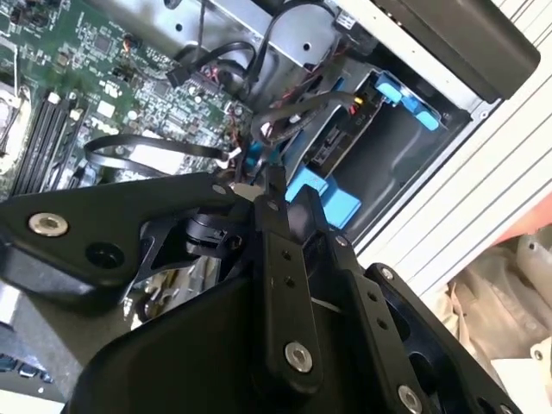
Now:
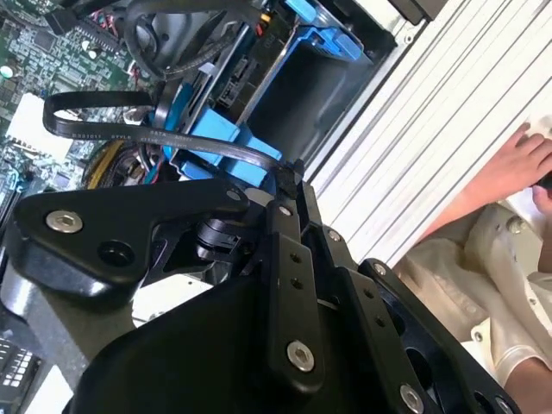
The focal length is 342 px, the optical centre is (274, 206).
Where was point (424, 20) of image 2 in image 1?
[499, 99]
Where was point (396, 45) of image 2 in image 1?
[471, 119]
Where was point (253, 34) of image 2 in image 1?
[345, 110]
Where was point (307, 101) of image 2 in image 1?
[382, 146]
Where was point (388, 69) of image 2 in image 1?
[464, 137]
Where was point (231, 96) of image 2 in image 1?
[323, 156]
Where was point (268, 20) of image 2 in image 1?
[361, 102]
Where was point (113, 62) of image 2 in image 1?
[212, 103]
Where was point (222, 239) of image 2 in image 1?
moved
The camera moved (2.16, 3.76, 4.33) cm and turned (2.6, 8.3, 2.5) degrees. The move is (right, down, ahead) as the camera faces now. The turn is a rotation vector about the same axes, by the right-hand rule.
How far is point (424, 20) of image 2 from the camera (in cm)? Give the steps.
Match in image 1: (499, 99)
Lens distortion: small
With the camera's turn undone = (499, 99) rotated by (-2.6, -8.3, -2.5) degrees = (428, 116)
Shift in y = 116 - 20 = 96 px
Pixels from centre = 116 - 206 = -90 px
Depth = (focal length · move down - pixels from centre · move ahead) / shift = (342 · 3.76 - (-90) · 4.33) / 96 = (1285.92 - (-389.7)) / 96 = 1675.62 / 96 = 17.5 cm
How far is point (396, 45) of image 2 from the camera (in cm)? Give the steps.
Match in image 1: (471, 119)
Lens distortion: small
With the camera's turn undone = (471, 119) rotated by (-2.6, -8.3, -2.5) degrees = (405, 134)
Shift in y = 134 - 45 = 89 px
Pixels from centre = 134 - 206 = -72 px
Depth = (focal length · move down - pixels from centre · move ahead) / shift = (342 · 3.76 - (-72) · 4.33) / 89 = (1285.92 - (-311.76)) / 89 = 1597.68 / 89 = 18.0 cm
